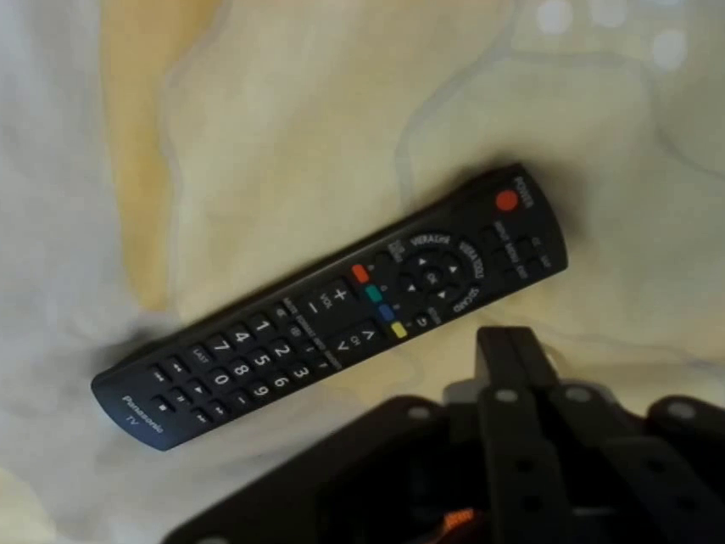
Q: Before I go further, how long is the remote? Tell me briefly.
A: About 21.0 cm.
